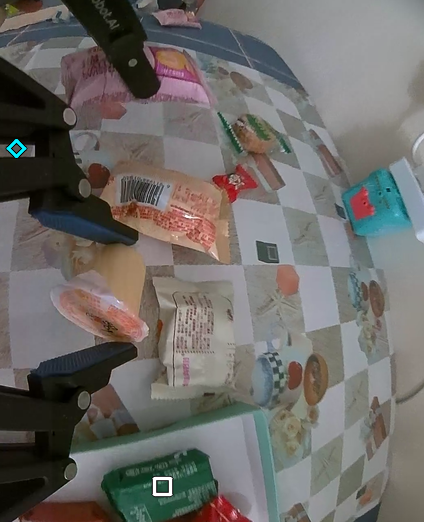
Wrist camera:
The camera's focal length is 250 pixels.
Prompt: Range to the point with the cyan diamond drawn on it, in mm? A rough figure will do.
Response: 154

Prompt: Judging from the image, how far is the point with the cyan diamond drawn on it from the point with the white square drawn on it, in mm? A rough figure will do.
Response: 285

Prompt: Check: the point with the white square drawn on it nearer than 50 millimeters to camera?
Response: nope

